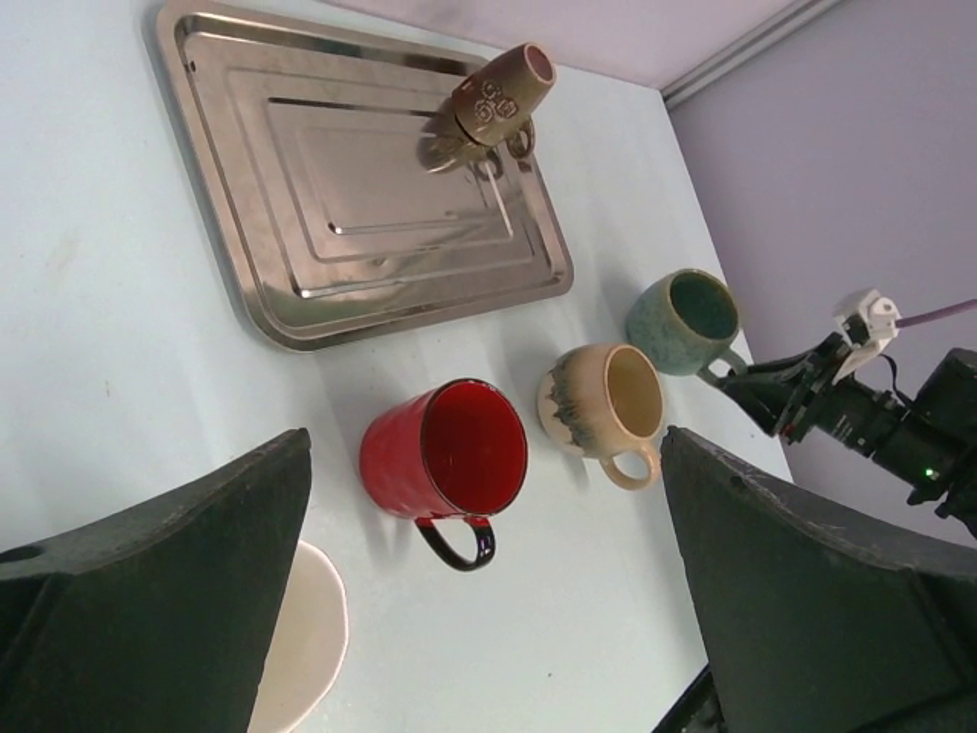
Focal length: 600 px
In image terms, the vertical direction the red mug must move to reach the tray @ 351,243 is up.
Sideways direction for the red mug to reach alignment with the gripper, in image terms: right.
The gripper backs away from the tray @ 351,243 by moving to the right.
